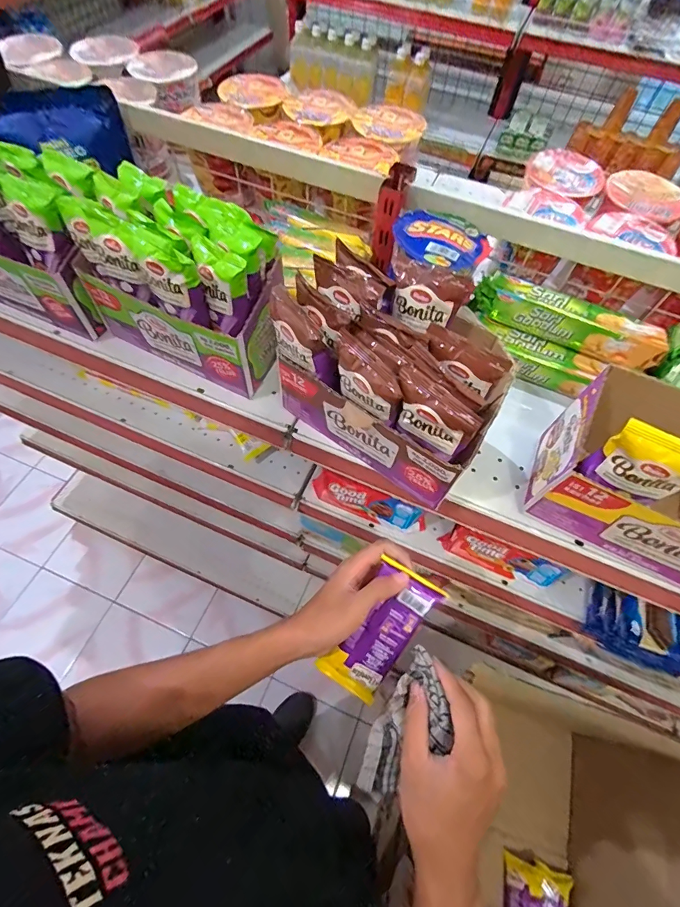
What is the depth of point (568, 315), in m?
0.470
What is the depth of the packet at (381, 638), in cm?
41.3
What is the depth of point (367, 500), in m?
0.585
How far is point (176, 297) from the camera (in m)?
0.391
